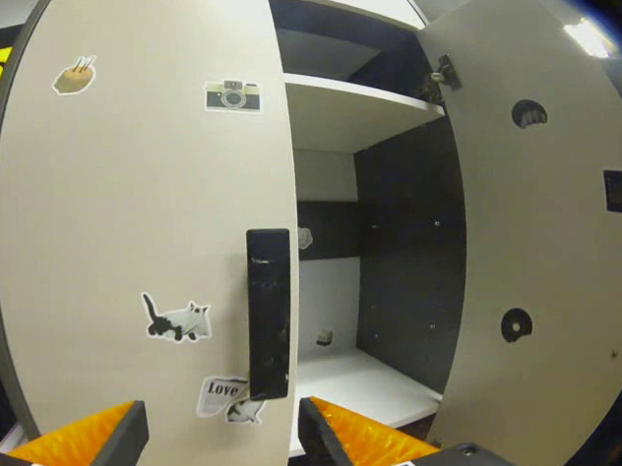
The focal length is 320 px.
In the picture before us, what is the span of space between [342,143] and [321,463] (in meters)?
0.544

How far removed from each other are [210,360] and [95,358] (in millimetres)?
95

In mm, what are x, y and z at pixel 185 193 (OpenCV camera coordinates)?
(-93, -36, 222)

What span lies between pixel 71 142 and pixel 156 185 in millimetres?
86

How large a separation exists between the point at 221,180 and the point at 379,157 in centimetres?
39.2

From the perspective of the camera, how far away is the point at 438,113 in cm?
38.8

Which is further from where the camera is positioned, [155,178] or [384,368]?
[384,368]

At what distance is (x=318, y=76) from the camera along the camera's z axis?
0.572m

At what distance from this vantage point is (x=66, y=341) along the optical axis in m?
0.177

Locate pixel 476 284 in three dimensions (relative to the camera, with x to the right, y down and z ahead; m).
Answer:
(0.212, 0.065, 0.351)

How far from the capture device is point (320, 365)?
0.542 metres

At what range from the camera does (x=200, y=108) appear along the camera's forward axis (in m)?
0.230

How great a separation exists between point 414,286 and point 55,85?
0.547 metres

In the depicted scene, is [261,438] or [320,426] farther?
[261,438]

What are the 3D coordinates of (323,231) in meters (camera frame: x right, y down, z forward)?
(0.024, -0.003, 0.600)

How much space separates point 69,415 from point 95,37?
40.9 cm

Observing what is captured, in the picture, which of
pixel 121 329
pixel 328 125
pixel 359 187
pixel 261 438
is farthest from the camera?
pixel 359 187

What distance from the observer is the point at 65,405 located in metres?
0.169

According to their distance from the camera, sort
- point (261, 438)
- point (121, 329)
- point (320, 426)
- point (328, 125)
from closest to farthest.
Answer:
point (320, 426) → point (121, 329) → point (261, 438) → point (328, 125)

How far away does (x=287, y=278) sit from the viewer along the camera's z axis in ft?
0.696

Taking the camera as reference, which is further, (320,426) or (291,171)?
(291,171)

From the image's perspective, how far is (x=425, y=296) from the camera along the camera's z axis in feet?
1.514

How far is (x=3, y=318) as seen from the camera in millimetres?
153
